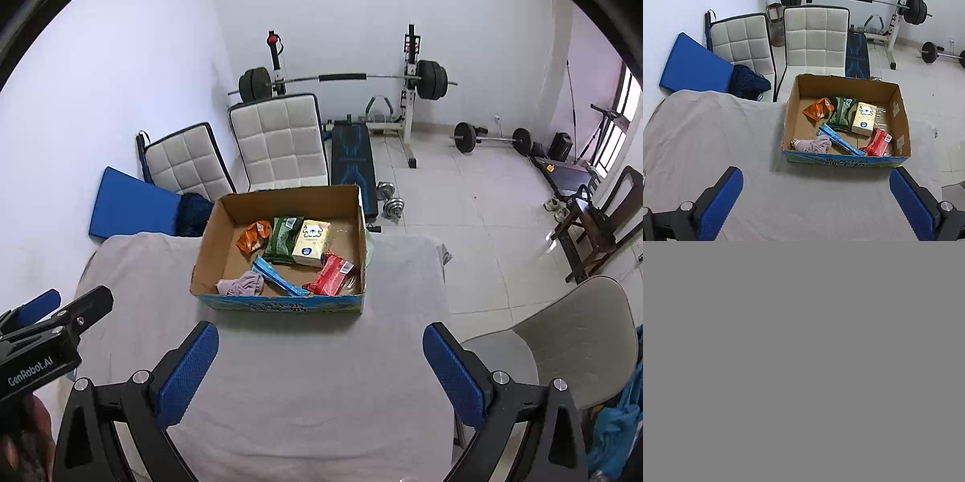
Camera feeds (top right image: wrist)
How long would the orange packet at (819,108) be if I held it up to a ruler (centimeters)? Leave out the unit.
8.2
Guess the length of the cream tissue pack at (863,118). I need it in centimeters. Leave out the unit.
9.7
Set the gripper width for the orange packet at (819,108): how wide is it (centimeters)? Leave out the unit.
5.6
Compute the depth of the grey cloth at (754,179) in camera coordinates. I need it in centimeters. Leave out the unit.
45.3
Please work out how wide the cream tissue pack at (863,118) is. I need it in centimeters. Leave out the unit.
6.1
